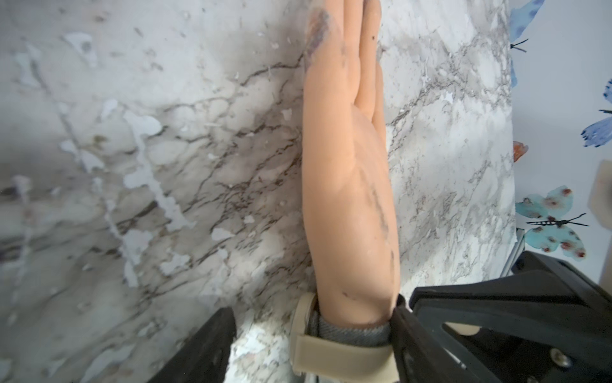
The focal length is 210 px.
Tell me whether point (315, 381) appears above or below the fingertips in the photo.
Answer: below
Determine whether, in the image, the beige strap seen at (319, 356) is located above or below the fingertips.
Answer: below
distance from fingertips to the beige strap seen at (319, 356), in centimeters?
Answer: 1.5 centimeters
